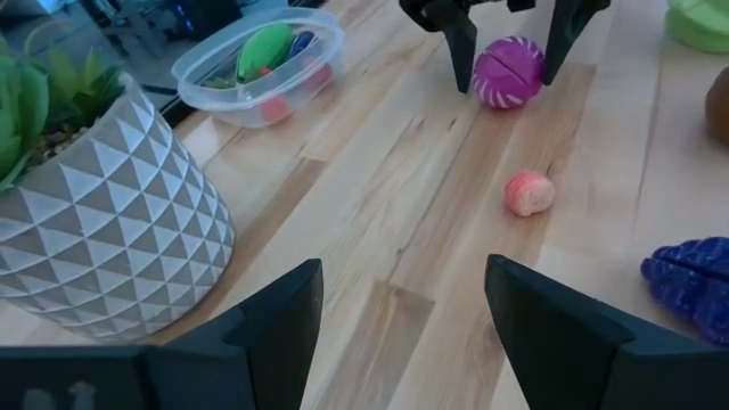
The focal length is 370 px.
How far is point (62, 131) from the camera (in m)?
0.186
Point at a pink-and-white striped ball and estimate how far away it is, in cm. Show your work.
Position in the image: (509, 64)
Opposite edges: (504, 109), (511, 35)
Apparent size = √((511 − 504)² + (109 − 35)²) = 74 px
Actual size ≈ 5.6 cm
Distance = focal length × actual size / apparent size = 370 × 5.6 / 74 = 28.0 cm
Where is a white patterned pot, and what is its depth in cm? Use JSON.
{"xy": [117, 235], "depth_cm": 19.1}
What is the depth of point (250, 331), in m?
0.063
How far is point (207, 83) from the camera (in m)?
0.420
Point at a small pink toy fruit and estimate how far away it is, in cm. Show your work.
Position in the image: (530, 188)
Opposite edges: (505, 194), (555, 194)
Apparent size = 555 − 505 = 50 px
Actual size ≈ 2.9 cm
Distance = focal length × actual size / apparent size = 370 × 2.9 / 50 = 21.5 cm
